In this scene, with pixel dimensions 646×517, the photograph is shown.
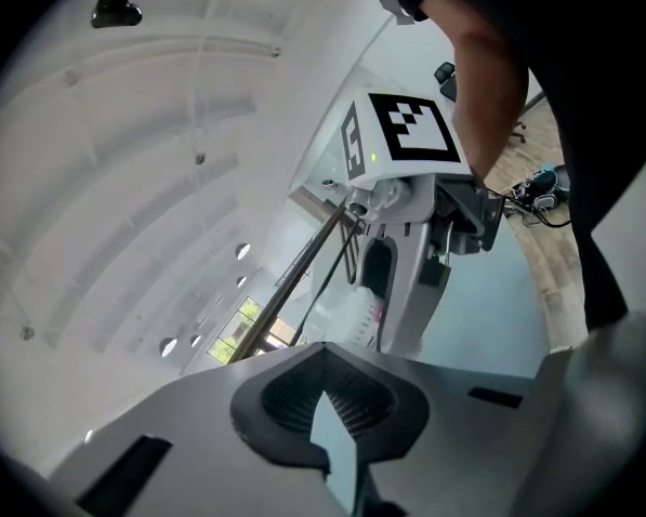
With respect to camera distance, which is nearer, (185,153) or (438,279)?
(438,279)

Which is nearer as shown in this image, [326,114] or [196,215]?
[326,114]

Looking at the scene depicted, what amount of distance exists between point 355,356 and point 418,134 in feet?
0.50

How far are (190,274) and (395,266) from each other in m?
5.68

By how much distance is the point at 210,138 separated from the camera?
2291 millimetres

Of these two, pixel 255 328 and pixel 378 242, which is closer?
pixel 378 242

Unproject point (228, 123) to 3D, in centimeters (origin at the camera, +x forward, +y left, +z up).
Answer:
(235.9, 180.1, 260.8)

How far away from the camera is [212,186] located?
10.538ft

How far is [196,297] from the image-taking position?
4871 mm

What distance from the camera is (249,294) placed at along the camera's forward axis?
251.74 inches

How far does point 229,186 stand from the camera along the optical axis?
3.71m

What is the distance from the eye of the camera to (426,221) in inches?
4.22

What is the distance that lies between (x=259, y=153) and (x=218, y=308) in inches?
226.82

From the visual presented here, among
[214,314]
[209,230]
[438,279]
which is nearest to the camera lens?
[438,279]

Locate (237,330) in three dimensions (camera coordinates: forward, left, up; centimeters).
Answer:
(583.4, 344.6, -291.1)

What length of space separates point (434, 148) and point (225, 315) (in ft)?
24.67

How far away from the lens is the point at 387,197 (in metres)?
0.12

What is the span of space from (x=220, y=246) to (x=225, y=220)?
948 millimetres

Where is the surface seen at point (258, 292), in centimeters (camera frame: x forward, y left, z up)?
(639.2, 267.5, -140.8)

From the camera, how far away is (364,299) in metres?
0.14

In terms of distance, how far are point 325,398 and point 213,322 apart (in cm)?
712.9

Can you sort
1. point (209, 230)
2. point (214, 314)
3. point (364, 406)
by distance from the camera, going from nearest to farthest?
point (364, 406)
point (209, 230)
point (214, 314)

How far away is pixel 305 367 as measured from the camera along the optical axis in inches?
2.70
